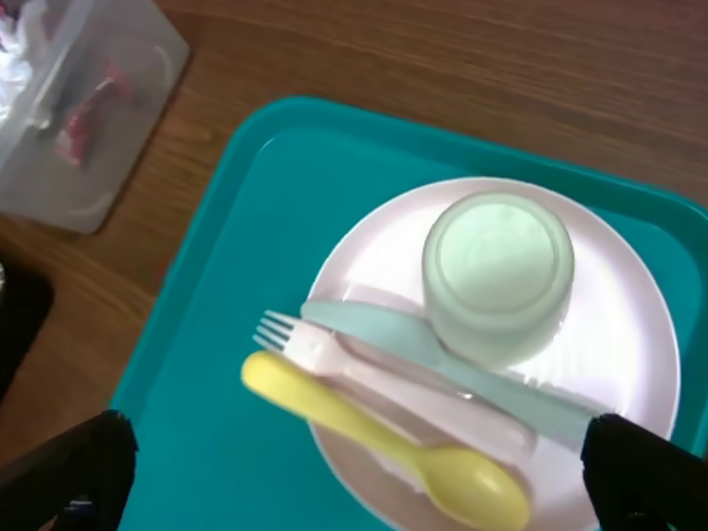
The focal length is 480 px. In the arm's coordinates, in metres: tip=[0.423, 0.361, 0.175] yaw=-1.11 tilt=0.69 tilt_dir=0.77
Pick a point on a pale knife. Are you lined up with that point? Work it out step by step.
Pale knife: pixel (481, 381)
Spot straight below the gripper: (437, 397)
Offset right in the image ≈ 0.023 m
Offset up in the image ≈ 0.008 m
Image right, in the arm's axes = (cos(yaw), sin(yaw)) = (cos(-1.11), sin(-1.11)) = (0.445, -0.896)
Image up, in the arm's axes = (-sin(yaw), cos(yaw)) = (0.896, 0.445)
Move = offset right × image right + offset up × image up = 0.023 × (0.445, -0.896) + 0.008 × (0.896, 0.445) = (0.017, -0.017) m
Goal = tip + move = (0.423, 0.361) + (0.017, -0.017) = (0.440, 0.344) m
Distance to move = √(0.017² + (-0.017)²) = 0.024 m
Lined up (within 0.02 m)? 0.024 ≥ 0.02, so no
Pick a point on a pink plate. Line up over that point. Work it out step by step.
Pink plate: pixel (615, 374)
Spot straight below the gripper: (437, 397)
Offset right in the image ≈ 0.086 m
Offset up in the image ≈ 0.012 m
Image right, in the arm's axes = (cos(yaw), sin(yaw)) = (cos(-1.11), sin(-1.11)) = (0.445, -0.896)
Image up, in the arm's axes = (-sin(yaw), cos(yaw)) = (0.896, 0.445)
Move = offset right × image right + offset up × image up = 0.086 × (0.445, -0.896) + 0.012 × (0.896, 0.445) = (0.049, -0.072) m
Goal = tip + move = (0.423, 0.361) + (0.049, -0.072) = (0.472, 0.289) m
Distance to move = √(0.049² + (-0.072)²) = 0.087 m
Lined up to begin with (within 0.02 m)? 0.087 ≥ 0.02, so no
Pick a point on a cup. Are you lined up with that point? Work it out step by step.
Cup: pixel (496, 276)
Spot straight below the gripper: (437, 397)
Offset right in the image ≈ 0.030 m
Offset up in the image ≈ 0.050 m
Image right, in the arm's axes = (cos(yaw), sin(yaw)) = (cos(-1.11), sin(-1.11)) = (0.445, -0.896)
Image up, in the arm's axes = (-sin(yaw), cos(yaw)) = (0.896, 0.445)
Move = offset right × image right + offset up × image up = 0.030 × (0.445, -0.896) + 0.050 × (0.896, 0.445) = (0.058, -0.005) m
Goal = tip + move = (0.423, 0.361) + (0.058, -0.005) = (0.481, 0.356) m
Distance to move = √(0.058² + (-0.005)²) = 0.058 m
Lined up (within 0.02 m)? 0.058 ≥ 0.02, so no
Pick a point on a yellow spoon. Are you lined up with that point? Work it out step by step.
Yellow spoon: pixel (377, 444)
Spot straight below the gripper: (437, 397)
Offset right in the image ≈ -0.029 m
Offset up in the image ≈ -0.023 m
Image right, in the arm's axes = (cos(yaw), sin(yaw)) = (cos(-1.11), sin(-1.11)) = (0.445, -0.896)
Image up, in the arm's axes = (-sin(yaw), cos(yaw)) = (0.896, 0.445)
Move = offset right × image right + offset up × image up = -0.029 × (0.445, -0.896) + (-0.023) × (0.896, 0.445) = (-0.034, 0.016) m
Goal = tip + move = (0.423, 0.361) + (-0.034, 0.016) = (0.389, 0.377) m
Distance to move = √((-0.034)² + 0.016²) = 0.038 m
Lined up (within 0.02 m)? 0.038 ≥ 0.02, so no
